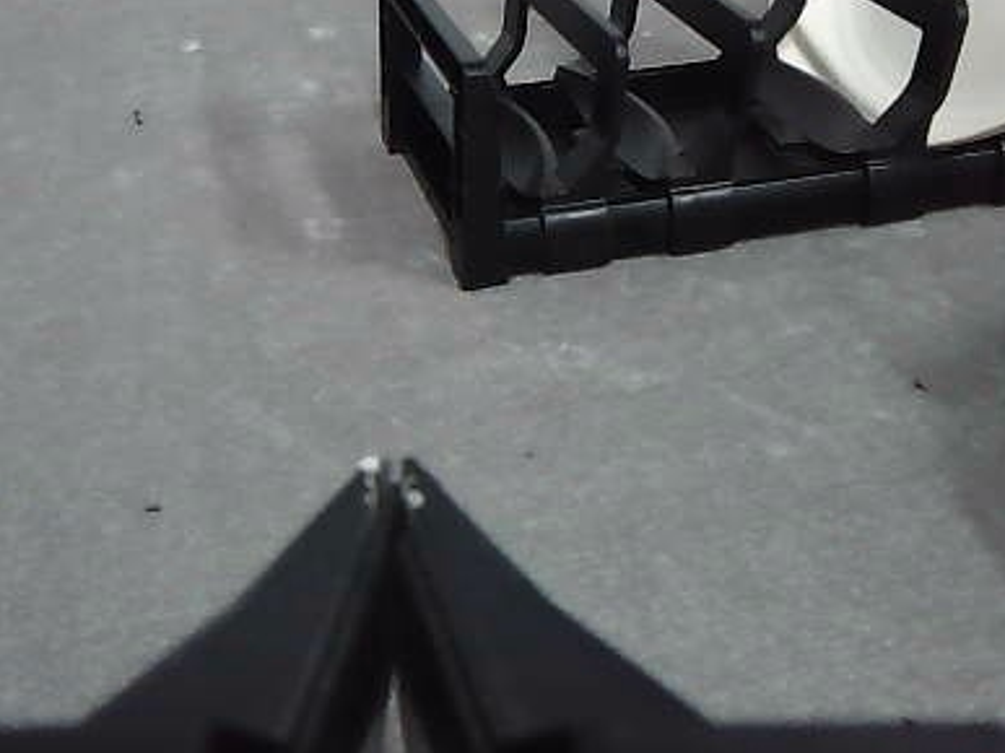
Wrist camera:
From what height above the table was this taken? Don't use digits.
Twenty-two centimetres
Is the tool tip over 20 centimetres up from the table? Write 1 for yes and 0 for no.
0
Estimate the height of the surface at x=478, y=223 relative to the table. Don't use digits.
Two centimetres
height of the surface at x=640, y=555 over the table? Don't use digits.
Zero centimetres
